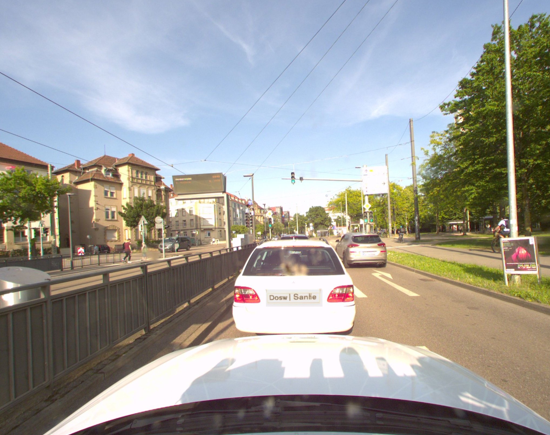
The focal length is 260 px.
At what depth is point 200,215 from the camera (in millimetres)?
76393

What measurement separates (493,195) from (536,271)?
10688mm

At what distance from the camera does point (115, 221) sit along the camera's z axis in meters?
49.3

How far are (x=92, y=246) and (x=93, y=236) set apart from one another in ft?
25.3

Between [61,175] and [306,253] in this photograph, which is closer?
[306,253]

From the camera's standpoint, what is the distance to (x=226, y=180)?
9.26 metres

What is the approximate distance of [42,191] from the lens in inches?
1175

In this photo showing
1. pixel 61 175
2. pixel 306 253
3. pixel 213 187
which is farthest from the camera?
pixel 61 175

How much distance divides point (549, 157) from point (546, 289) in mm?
11219

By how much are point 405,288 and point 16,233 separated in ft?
176

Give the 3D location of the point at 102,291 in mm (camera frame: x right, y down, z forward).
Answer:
(-1895, 818, 3012)

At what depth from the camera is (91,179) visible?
4691cm

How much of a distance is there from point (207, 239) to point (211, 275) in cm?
7280

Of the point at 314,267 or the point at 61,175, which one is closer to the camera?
the point at 314,267

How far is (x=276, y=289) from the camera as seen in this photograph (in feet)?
11.1

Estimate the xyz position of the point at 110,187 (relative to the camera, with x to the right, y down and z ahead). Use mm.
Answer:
(-28796, -5058, 49291)

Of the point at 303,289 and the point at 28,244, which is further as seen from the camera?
the point at 28,244

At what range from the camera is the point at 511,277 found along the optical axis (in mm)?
6059

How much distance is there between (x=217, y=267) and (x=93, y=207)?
48816mm

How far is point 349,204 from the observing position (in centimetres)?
6658

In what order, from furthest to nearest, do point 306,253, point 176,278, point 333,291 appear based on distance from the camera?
point 176,278 → point 306,253 → point 333,291

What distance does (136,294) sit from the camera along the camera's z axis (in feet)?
11.7

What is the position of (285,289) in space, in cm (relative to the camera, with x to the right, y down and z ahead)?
(14, 93, 339)
